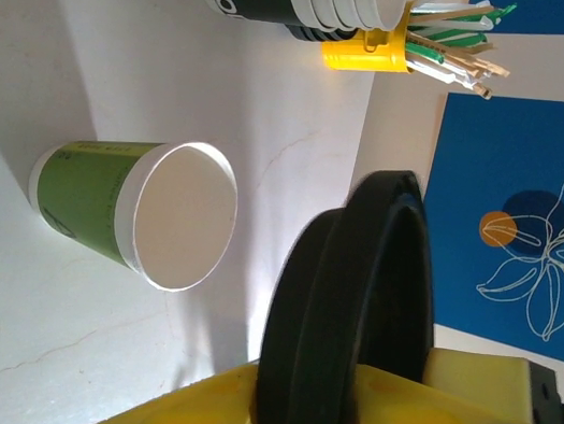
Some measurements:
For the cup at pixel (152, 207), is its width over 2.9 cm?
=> Yes.
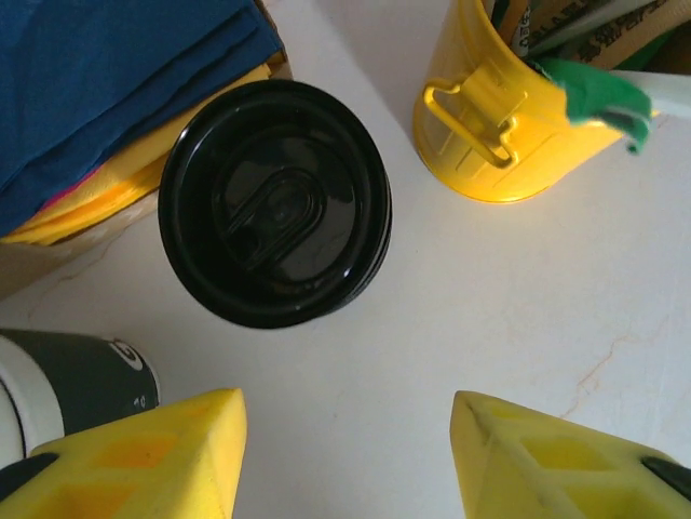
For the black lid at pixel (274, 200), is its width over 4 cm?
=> Yes.
